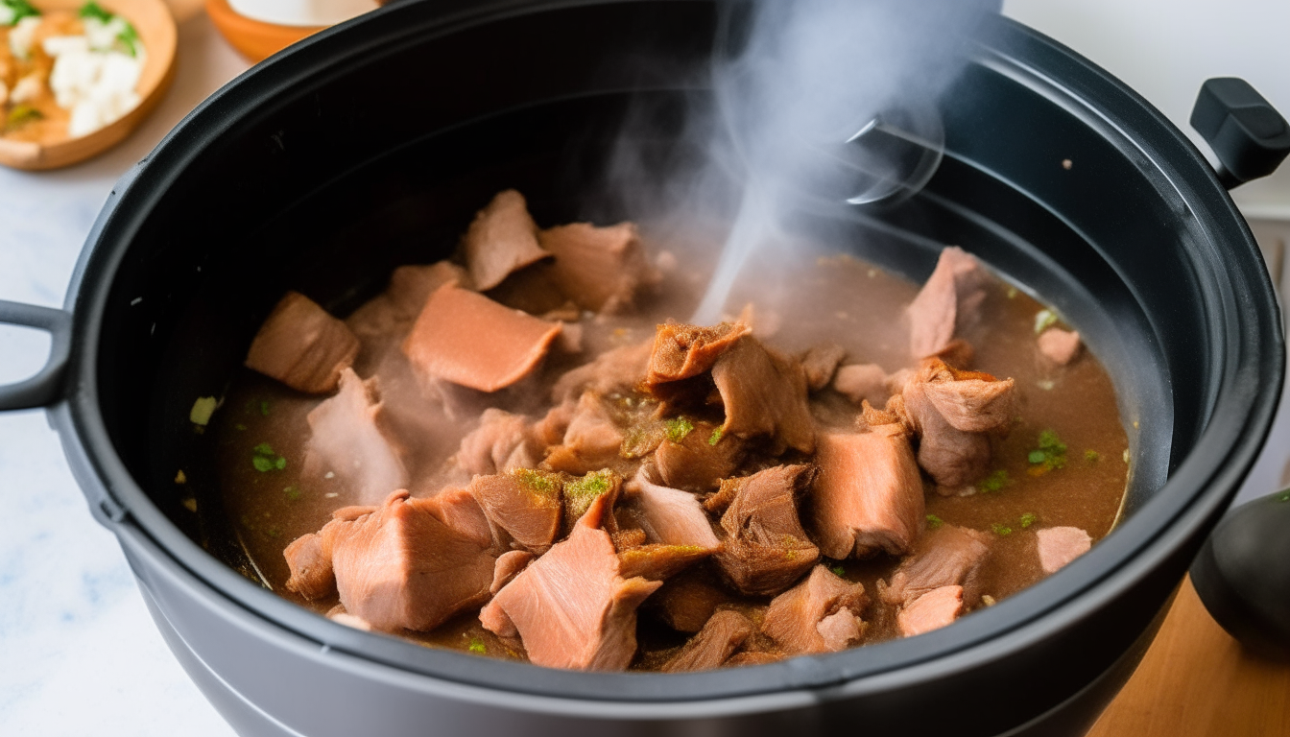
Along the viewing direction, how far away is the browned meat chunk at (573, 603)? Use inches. 16.9 in
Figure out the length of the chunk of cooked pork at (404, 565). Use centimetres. 5.6 cm
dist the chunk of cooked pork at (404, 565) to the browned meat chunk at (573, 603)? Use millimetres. 48 mm
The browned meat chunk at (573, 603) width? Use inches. 1.5 in
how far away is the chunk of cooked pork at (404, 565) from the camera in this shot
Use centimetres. 44.1 cm
